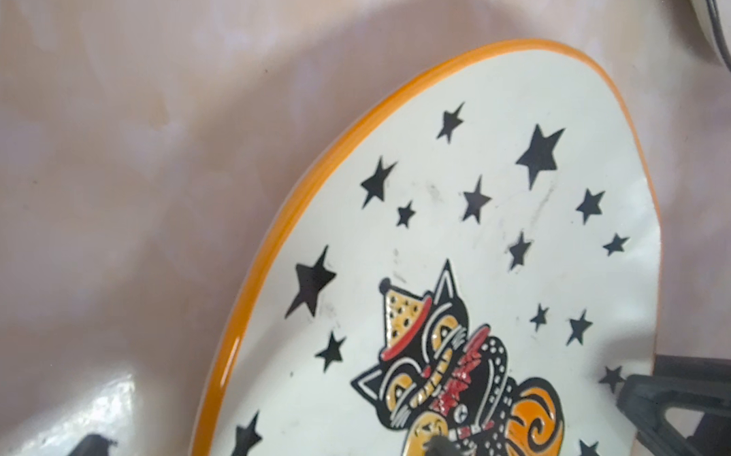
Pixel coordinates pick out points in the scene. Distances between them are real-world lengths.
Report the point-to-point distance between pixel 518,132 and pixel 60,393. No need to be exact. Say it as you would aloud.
Fifteen centimetres
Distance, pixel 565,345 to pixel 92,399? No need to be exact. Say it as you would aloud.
Eighteen centimetres
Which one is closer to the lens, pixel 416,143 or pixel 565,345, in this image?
Pixel 416,143
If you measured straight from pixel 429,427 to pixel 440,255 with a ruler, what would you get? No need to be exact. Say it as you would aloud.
Six centimetres
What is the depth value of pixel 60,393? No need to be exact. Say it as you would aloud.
Ten centimetres
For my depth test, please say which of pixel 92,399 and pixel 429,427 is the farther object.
Pixel 429,427
